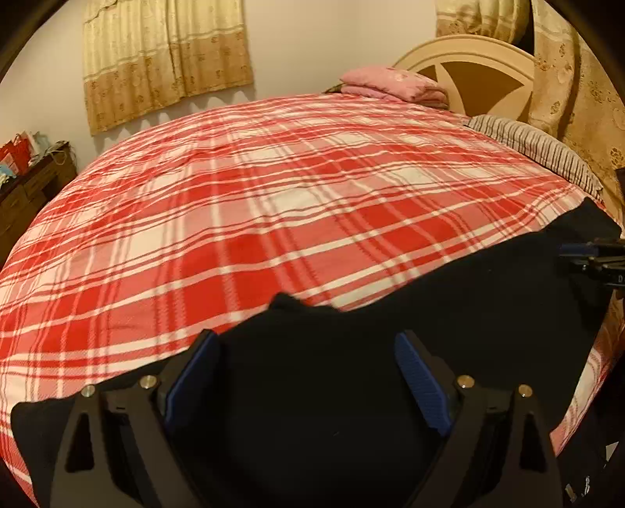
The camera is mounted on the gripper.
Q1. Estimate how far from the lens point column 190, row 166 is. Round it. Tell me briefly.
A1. The camera depth at point column 190, row 166 is 34 cm.

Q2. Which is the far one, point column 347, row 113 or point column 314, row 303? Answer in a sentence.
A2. Of point column 347, row 113 and point column 314, row 303, the one with the larger depth is point column 347, row 113.

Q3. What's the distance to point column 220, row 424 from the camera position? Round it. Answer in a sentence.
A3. Looking through the camera, point column 220, row 424 is about 9 cm away.

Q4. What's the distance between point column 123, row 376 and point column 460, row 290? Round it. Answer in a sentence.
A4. The 3D distance between point column 123, row 376 and point column 460, row 290 comes to 22 cm.

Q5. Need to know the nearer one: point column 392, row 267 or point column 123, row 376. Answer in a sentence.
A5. Point column 392, row 267 and point column 123, row 376 differ in depth, and the closer of them is point column 123, row 376.

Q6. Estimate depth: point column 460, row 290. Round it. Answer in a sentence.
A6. The estimated depth of point column 460, row 290 from the camera is 14 cm.

